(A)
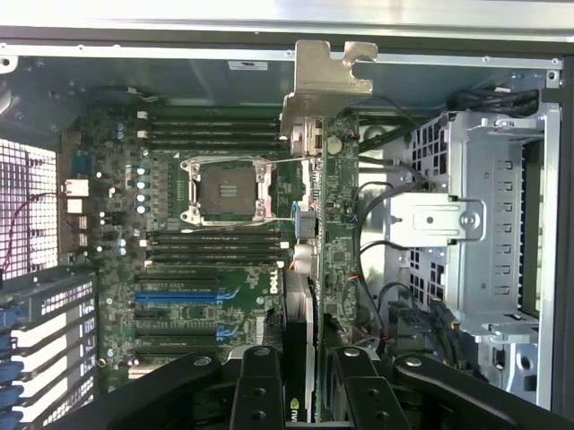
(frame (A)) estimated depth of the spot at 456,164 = 31.5 cm.
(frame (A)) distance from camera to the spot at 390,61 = 24.1 cm.
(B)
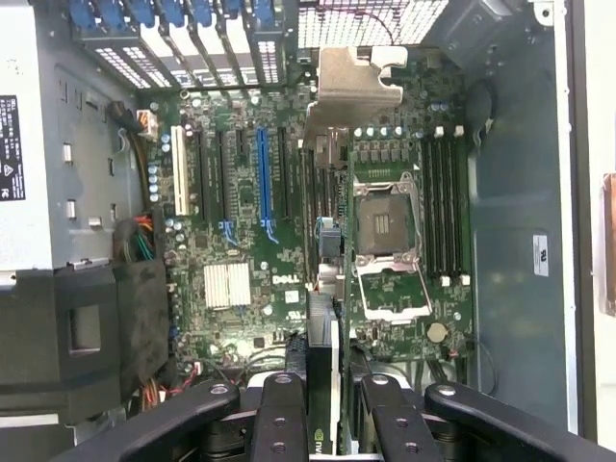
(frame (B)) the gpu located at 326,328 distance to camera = 14.0 cm.
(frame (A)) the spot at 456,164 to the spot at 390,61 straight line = 12.5 cm.
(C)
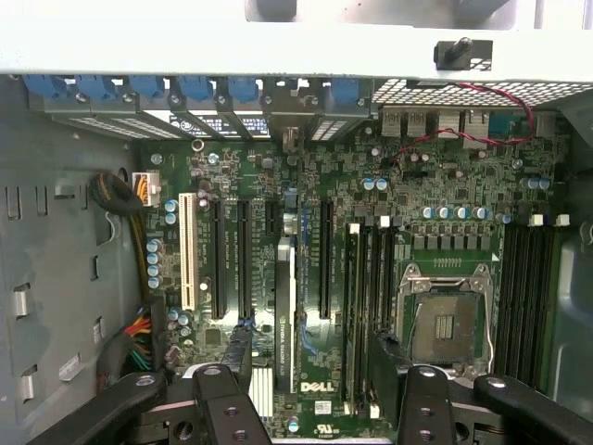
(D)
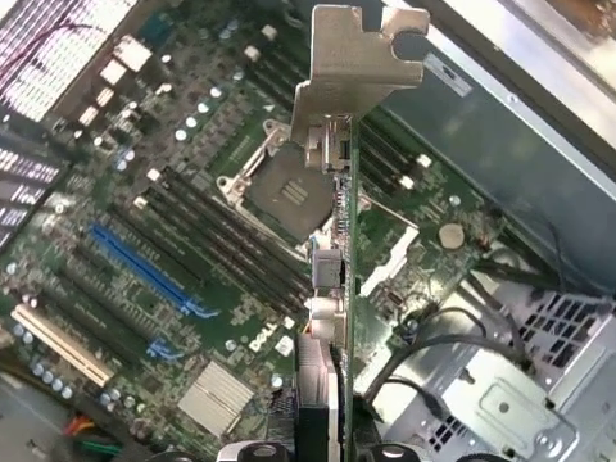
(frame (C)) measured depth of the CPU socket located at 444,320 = 28.7 cm.
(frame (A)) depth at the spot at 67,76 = 28.7 cm.
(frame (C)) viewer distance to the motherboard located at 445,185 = 27.6 cm.
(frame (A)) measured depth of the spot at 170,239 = 38.3 cm.
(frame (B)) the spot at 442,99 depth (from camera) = 38.5 cm.
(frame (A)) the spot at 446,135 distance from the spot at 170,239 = 29.5 cm.
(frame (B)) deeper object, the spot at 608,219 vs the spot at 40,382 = The spot at 608,219.
